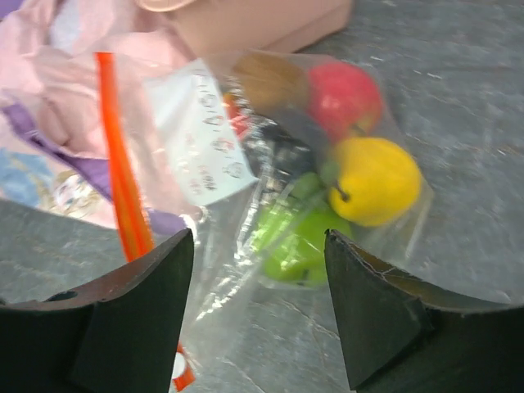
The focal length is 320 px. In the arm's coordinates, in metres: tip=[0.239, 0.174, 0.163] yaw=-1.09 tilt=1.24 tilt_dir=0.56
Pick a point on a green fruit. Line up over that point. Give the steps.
Green fruit: pixel (293, 261)
Where the gripper would land: (285, 259)
Offset right in the picture ≈ 0.006 m
Offset up in the picture ≈ -0.002 m
Picture right, in the arm's axes = (cos(yaw), sin(yaw)) = (cos(-1.09), sin(-1.09)) = (0.462, -0.887)
Picture up, in the arm's axes = (-sin(yaw), cos(yaw)) = (0.887, 0.462)
Move = offset right × picture right + offset up × picture up = 0.006 × (0.462, -0.887) + (-0.002) × (0.887, 0.462) = (0.001, -0.006) m
Target = tip + move = (0.239, 0.174) + (0.001, -0.006) = (0.240, 0.168) m
Distance to move = √(0.001² + (-0.006)²) = 0.006 m
Lined up before moving (within 0.02 m)? 0.006 < 0.02, so yes
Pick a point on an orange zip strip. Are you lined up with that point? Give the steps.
Orange zip strip: pixel (133, 228)
Where the gripper would land: (285, 259)
Offset right in the picture ≈ -0.080 m
Offset up in the picture ≈ 0.011 m
Picture right, in the arm's axes = (cos(yaw), sin(yaw)) = (cos(-1.09), sin(-1.09)) = (0.462, -0.887)
Picture up, in the arm's axes = (-sin(yaw), cos(yaw)) = (0.887, 0.462)
Move = offset right × picture right + offset up × picture up = -0.080 × (0.462, -0.887) + 0.011 × (0.887, 0.462) = (-0.027, 0.076) m
Target = tip + move = (0.239, 0.174) + (-0.027, 0.076) = (0.212, 0.250) m
Distance to move = √((-0.027)² + 0.076²) = 0.081 m
Lined up (within 0.02 m)? 0.081 ≥ 0.02, so no
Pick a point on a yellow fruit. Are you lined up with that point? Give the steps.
Yellow fruit: pixel (379, 186)
Where the gripper would land: (285, 259)
Offset right in the picture ≈ 0.068 m
Offset up in the picture ≈ 0.047 m
Picture right, in the arm's axes = (cos(yaw), sin(yaw)) = (cos(-1.09), sin(-1.09)) = (0.462, -0.887)
Picture up, in the arm's axes = (-sin(yaw), cos(yaw)) = (0.887, 0.462)
Move = offset right × picture right + offset up × picture up = 0.068 × (0.462, -0.887) + 0.047 × (0.887, 0.462) = (0.073, -0.039) m
Target = tip + move = (0.239, 0.174) + (0.073, -0.039) = (0.312, 0.135) m
Distance to move = √(0.073² + (-0.039)²) = 0.083 m
Lined up (within 0.02 m)? 0.083 ≥ 0.02, so no
